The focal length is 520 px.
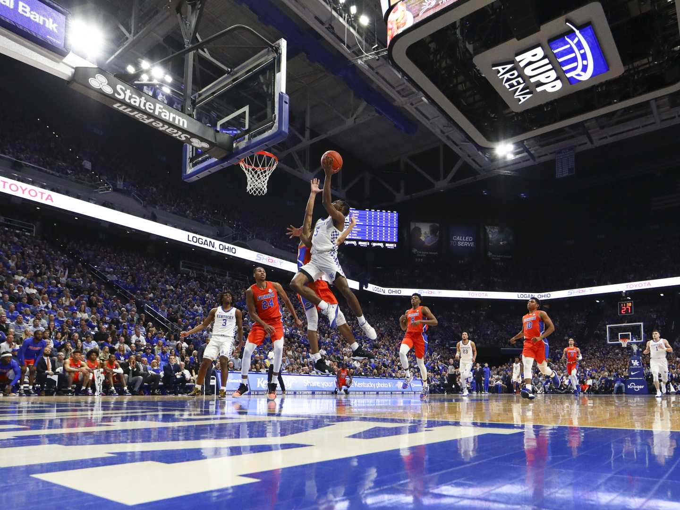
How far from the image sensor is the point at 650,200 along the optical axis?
34469 mm

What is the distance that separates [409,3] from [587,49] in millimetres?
4119

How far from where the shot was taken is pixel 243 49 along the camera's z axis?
766 inches

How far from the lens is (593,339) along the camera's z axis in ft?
113

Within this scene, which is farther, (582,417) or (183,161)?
(183,161)

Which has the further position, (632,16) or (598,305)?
(598,305)

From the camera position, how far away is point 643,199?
34750 mm

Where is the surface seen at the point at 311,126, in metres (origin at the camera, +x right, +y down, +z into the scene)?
(-1.50, -6.72, 27.19)

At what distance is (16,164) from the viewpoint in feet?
54.9

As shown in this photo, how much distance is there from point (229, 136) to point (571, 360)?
41.9ft

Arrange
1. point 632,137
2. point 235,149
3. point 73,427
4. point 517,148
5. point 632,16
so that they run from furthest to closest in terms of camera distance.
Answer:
point 632,137
point 517,148
point 632,16
point 235,149
point 73,427

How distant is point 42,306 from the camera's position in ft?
46.0

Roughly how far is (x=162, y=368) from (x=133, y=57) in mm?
11252

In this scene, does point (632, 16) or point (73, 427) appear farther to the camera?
point (632, 16)

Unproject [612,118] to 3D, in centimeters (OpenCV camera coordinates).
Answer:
(1146, -576, 2183)

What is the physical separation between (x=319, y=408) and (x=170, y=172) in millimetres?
20356

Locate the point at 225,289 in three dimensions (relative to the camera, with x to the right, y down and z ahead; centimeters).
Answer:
(-530, 161, 2398)

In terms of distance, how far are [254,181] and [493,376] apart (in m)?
16.4

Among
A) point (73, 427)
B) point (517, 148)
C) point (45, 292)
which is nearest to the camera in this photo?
point (73, 427)

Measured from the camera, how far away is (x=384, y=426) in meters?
3.75

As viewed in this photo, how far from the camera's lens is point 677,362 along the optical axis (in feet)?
87.0

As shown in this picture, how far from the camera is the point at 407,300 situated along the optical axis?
36969mm

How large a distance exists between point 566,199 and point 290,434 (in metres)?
38.3
